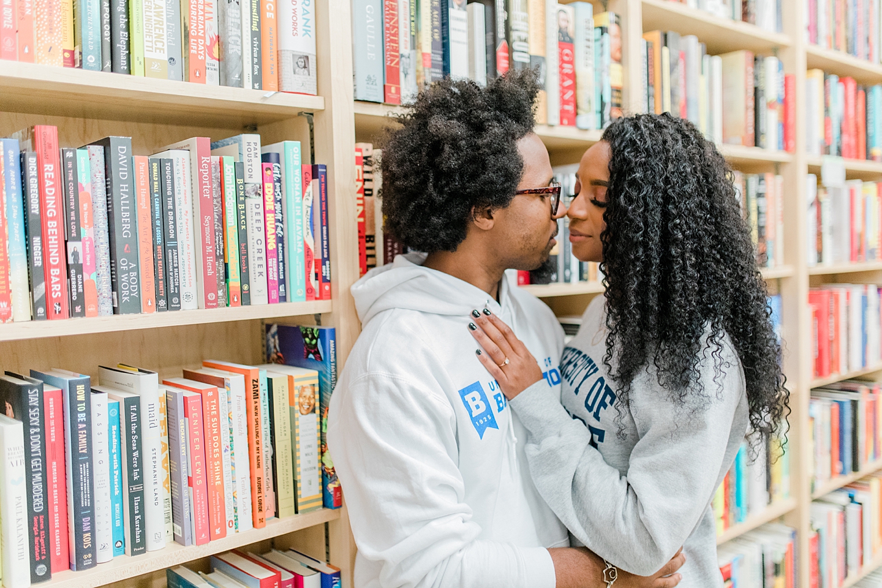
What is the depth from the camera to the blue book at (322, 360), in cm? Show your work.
Edges: (318, 325), (325, 506)
Real size across the line of sight ≈ 32.0 cm
Size in the image = √((325 - 318)² + (506 - 325)²) = 181 px
Focal length ≈ 660 px
Distance = focal length × real size / size in the image = 660 × 32.0 / 181 = 116.7 cm
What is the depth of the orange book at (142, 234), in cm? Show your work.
Edges: (140, 155), (148, 312)
Real size across the line of sight ≈ 22.9 cm
Size in the image = √((148 - 140)² + (312 - 155)²) = 157 px
Distance = focal length × real size / size in the image = 660 × 22.9 / 157 = 96.3 cm
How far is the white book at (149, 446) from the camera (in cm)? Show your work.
Edges: (125, 364), (148, 551)
Real size across the line of sight ≈ 28.0 cm
Size in the image = √((148 - 125)² + (551 - 364)²) = 188 px
Distance = focal length × real size / size in the image = 660 × 28.0 / 188 = 98.3 cm
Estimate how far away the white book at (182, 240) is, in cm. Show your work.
Edges: (171, 149), (182, 309)
Real size across the line of sight ≈ 24.4 cm
Size in the image = √((182 - 171)² + (309 - 149)²) = 160 px
Distance = focal length × real size / size in the image = 660 × 24.4 / 160 = 100.6 cm
